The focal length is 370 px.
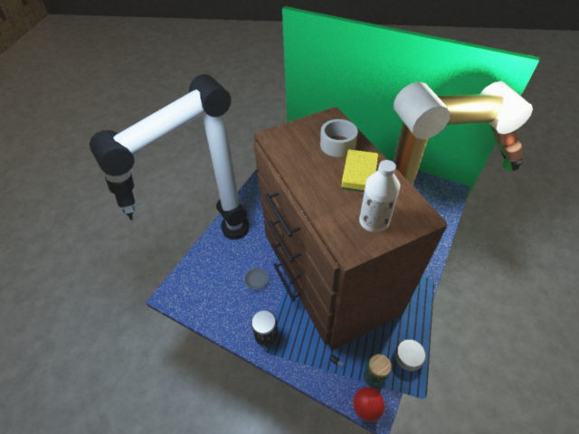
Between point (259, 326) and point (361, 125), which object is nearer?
point (259, 326)

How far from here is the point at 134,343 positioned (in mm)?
1791

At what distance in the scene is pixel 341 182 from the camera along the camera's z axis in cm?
90.7

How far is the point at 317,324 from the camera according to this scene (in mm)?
1108

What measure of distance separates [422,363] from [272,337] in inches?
17.04

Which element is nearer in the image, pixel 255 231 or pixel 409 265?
pixel 409 265

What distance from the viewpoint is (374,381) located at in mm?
1004

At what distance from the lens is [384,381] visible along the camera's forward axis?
1005mm

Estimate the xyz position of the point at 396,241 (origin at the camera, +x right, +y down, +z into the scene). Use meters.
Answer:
(0.228, 0.053, 0.793)

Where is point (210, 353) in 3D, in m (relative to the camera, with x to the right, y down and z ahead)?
(-0.371, 0.639, 1.750)

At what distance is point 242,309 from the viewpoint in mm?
1219

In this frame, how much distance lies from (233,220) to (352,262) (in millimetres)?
639

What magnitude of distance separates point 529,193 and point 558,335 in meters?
0.923

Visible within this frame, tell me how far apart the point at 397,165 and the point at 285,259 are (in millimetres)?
449

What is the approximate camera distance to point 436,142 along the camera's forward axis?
145.2 centimetres

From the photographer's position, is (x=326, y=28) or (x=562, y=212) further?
(x=562, y=212)

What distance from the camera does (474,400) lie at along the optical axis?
1.590 m
